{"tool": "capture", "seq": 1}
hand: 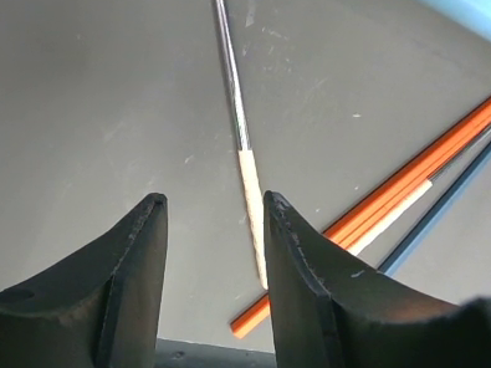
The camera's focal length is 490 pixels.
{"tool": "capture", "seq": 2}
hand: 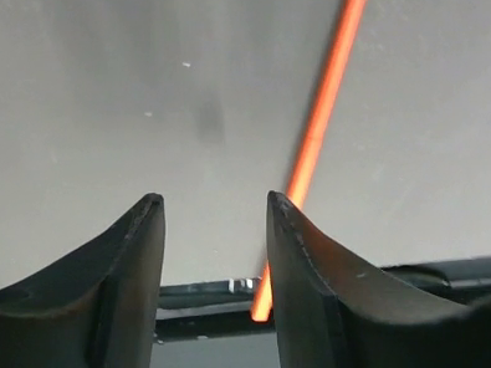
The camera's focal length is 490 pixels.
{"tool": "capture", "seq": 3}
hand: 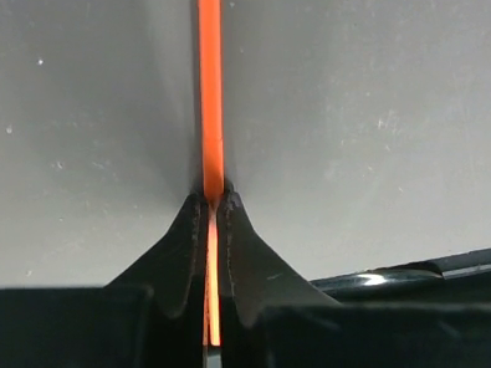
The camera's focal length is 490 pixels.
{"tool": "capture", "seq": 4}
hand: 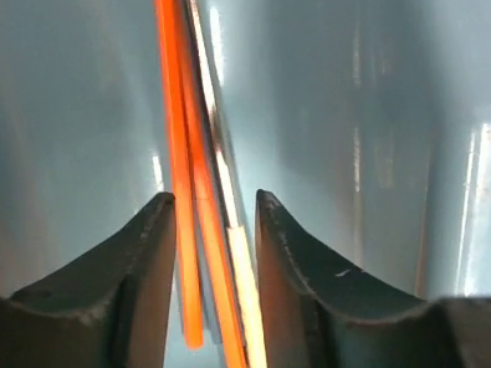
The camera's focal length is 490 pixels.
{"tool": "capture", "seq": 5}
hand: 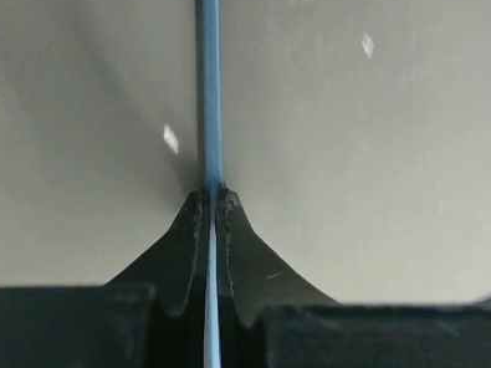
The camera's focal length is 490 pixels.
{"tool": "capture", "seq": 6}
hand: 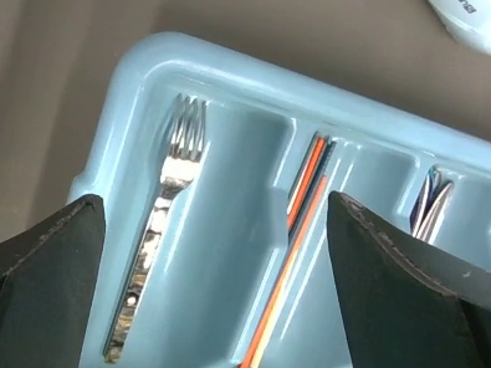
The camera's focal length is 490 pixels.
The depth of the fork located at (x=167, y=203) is 0.342 meters.
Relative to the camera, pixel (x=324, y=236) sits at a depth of 0.416 meters.
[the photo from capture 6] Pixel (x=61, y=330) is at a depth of 0.110 meters.
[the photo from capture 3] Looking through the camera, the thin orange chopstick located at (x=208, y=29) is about 0.109 meters away.
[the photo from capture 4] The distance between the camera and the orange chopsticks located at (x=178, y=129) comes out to 0.154 meters.
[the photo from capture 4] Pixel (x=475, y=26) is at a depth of 0.092 meters.
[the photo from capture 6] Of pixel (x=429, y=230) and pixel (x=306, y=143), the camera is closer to pixel (x=306, y=143).
